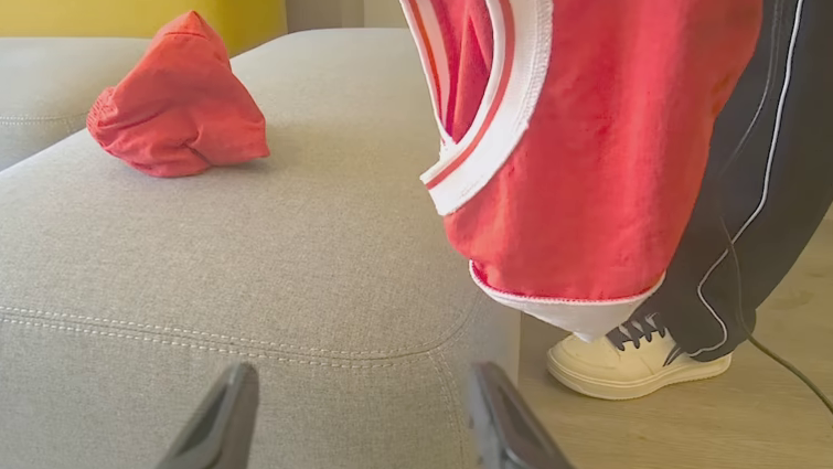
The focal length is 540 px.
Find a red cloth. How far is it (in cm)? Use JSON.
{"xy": [178, 118], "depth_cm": 45.6}
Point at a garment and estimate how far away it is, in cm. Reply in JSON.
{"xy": [585, 30], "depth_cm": 20.1}
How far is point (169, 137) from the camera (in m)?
0.460
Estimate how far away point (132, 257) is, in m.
0.398
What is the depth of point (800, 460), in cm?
70.3
